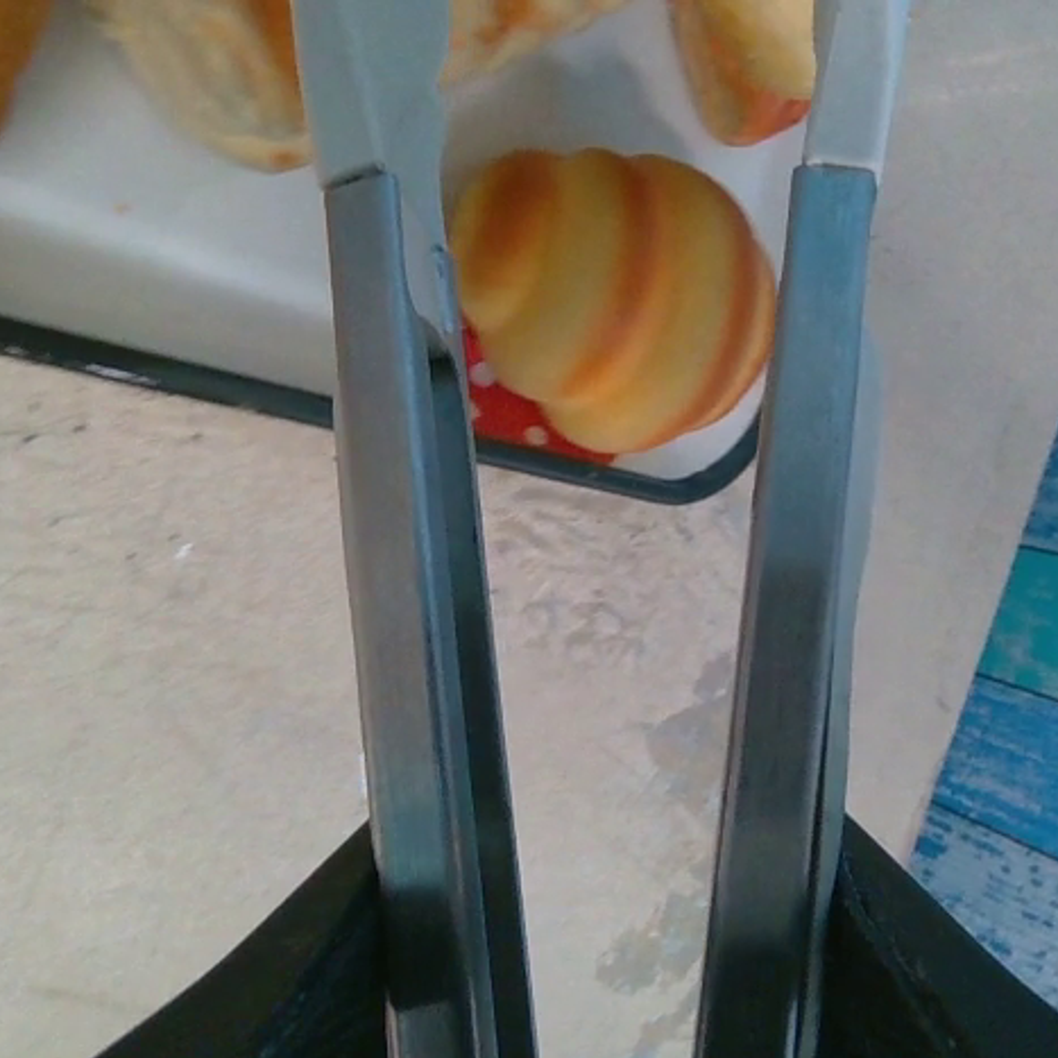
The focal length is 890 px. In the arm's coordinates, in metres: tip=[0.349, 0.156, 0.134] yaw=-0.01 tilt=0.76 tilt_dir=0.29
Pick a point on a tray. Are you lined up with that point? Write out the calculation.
Tray: pixel (121, 254)
Where the gripper would land if lowered vertically: (607, 840)
Error right in the image: about -0.009 m
Error up in the image: about 0.064 m
Image right, in the arm's axes = (cos(yaw), sin(yaw)) = (cos(-0.01), sin(-0.01)) = (1.000, -0.010)
Image up, in the arm's axes = (-sin(yaw), cos(yaw)) = (0.010, 1.000)
Move = error right * image right + error up * image up = -0.009 * (1.000, -0.010) + 0.064 * (0.010, 1.000) = (-0.008, 0.064) m
New position = tip + move = (0.349, 0.156) + (-0.008, 0.064) = (0.341, 0.220) m
Distance to move = sqrt((-0.008)^2 + 0.064^2) = 0.064 m
Lined up (within 0.02 m)? 0.064 >= 0.02, so no
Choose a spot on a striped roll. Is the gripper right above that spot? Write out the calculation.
Striped roll: pixel (617, 295)
Where the gripper would land if lowered vertically: (607, 840)
Error right in the image: about 0.076 m
Error up in the image: about 0.055 m
Image right, in the arm's axes = (cos(yaw), sin(yaw)) = (cos(-0.01), sin(-0.01)) = (1.000, -0.010)
Image up, in the arm's axes = (-sin(yaw), cos(yaw)) = (0.010, 1.000)
Move = error right * image right + error up * image up = 0.076 * (1.000, -0.010) + 0.055 * (0.010, 1.000) = (0.077, 0.054) m
New position = tip + move = (0.349, 0.156) + (0.077, 0.054) = (0.426, 0.210) m
Distance to move = sqrt(0.077^2 + 0.054^2) = 0.094 m
Lined up (within 0.02 m)? 0.094 >= 0.02, so no
